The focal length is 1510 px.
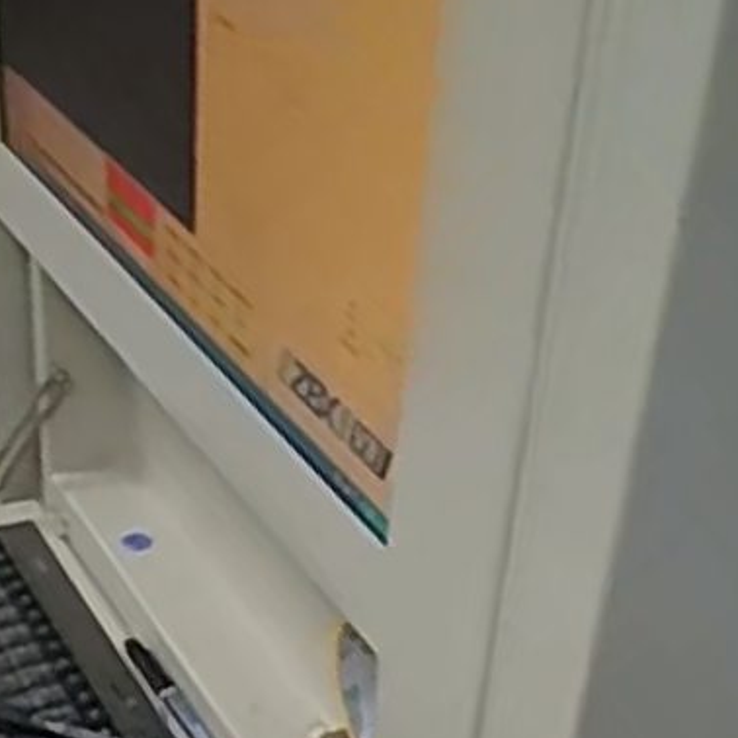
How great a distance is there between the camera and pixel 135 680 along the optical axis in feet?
2.69

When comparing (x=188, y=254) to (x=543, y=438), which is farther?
(x=188, y=254)

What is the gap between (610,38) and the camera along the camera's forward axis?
1.175 ft

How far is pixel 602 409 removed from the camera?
379 millimetres

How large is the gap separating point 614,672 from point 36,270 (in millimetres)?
490

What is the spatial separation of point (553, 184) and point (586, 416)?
0.06m

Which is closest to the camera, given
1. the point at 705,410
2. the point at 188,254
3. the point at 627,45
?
the point at 627,45

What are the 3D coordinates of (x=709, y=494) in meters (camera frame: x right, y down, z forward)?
(0.110, 0.040, 0.480)

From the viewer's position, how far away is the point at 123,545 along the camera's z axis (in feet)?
2.99

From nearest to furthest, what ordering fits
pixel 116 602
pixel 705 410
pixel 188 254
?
pixel 705 410 < pixel 188 254 < pixel 116 602

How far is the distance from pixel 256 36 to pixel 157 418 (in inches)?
14.80

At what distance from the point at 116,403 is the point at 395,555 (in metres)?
0.46

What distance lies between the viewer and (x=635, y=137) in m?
0.35

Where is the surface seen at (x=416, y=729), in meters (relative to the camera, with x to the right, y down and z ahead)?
(0.016, 0.124, 0.508)

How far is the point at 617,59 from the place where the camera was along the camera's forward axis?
357 millimetres

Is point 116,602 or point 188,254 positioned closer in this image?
point 188,254

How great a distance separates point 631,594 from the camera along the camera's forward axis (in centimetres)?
49.9

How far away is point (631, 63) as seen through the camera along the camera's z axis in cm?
35.3

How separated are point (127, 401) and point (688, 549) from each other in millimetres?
502

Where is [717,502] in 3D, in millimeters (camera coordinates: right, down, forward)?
(113, 43, 482)

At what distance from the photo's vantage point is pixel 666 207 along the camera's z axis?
1.139ft

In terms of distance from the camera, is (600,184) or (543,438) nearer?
(600,184)

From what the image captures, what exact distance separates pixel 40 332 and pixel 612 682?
1.648 ft
